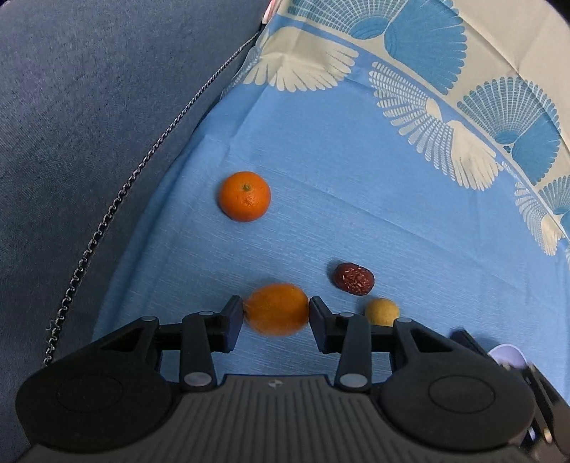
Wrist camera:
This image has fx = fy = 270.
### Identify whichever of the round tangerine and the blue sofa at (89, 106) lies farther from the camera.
round tangerine

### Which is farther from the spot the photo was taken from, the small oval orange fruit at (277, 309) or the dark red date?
dark red date

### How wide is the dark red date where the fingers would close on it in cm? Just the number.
2.3

